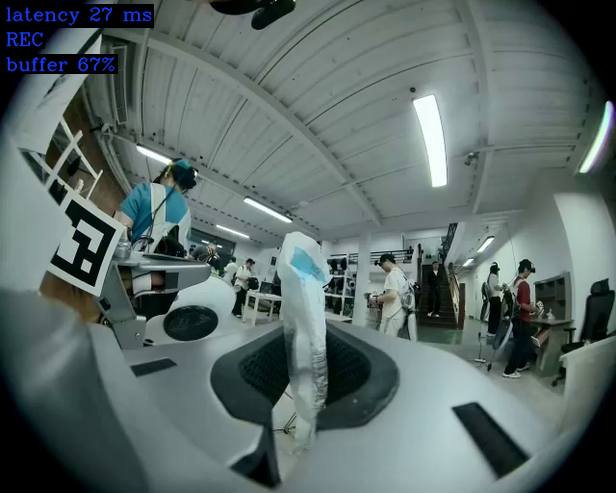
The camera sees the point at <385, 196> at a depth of 2.48 m.
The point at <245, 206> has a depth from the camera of 3.60 m.
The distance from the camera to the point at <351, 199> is 2.78 m.
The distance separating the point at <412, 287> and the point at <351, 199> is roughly 1.96 m.
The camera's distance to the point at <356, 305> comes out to 3.01 m.
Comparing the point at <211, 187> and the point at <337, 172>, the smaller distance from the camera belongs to the point at <337, 172>.
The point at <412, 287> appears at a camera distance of 1.47 m.
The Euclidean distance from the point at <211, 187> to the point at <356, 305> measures 4.25 m.
